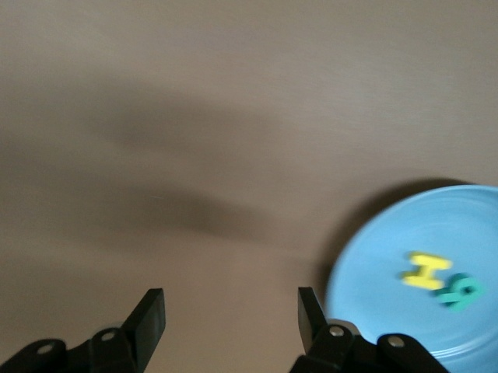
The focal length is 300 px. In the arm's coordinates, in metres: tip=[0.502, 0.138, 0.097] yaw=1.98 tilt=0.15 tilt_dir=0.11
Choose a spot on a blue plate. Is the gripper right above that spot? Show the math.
Blue plate: at (389, 264)
Spot straight below the gripper: (242, 227)
Offset right in the image ≈ 0.128 m
Offset up in the image ≈ -0.032 m
Image right, in the arm's axes = (cos(yaw), sin(yaw)) = (cos(1.98), sin(1.98)) = (-0.398, 0.917)
Image up, in the arm's axes = (-sin(yaw), cos(yaw)) = (-0.917, -0.398)
Move = offset right × image right + offset up × image up = 0.128 × (-0.398, 0.917) + (-0.032) × (-0.917, -0.398) = (-0.022, 0.130) m
Target = tip + move = (0.502, 0.138) + (-0.022, 0.130) = (0.480, 0.268) m
Length of the move = √((-0.022)² + 0.130²) = 0.132 m
Lined up (within 0.02 m)? 0.132 ≥ 0.02, so no
